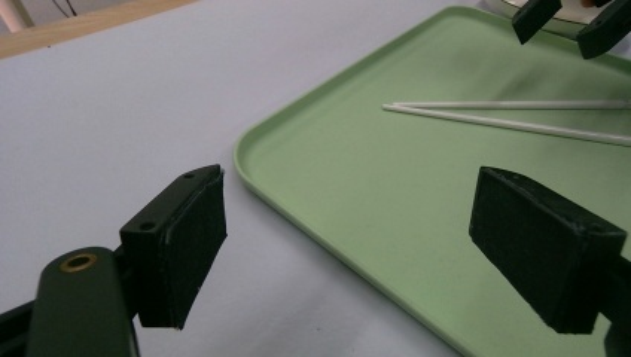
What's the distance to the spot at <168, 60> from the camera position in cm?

About 29.7 centimeters.

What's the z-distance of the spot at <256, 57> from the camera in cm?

About 30.9 centimeters.

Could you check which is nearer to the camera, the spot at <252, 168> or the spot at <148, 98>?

The spot at <252, 168>.

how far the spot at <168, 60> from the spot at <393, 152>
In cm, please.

About 22.1 centimeters.

